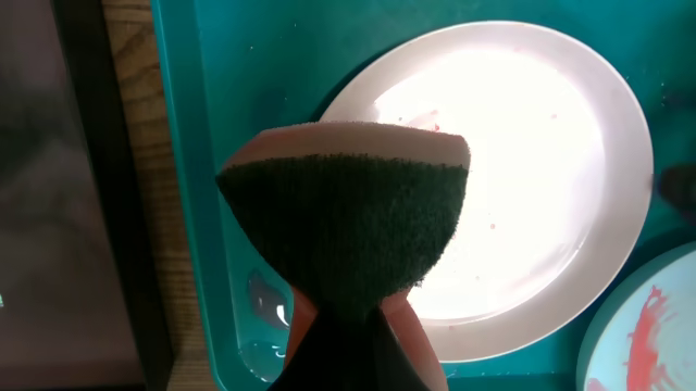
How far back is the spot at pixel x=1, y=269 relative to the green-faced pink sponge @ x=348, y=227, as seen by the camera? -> 4 inches.
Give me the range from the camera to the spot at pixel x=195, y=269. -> 8 inches.
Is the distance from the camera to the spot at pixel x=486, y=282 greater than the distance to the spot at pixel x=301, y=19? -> Yes.
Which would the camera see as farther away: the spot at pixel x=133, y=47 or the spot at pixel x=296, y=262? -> The spot at pixel x=133, y=47.
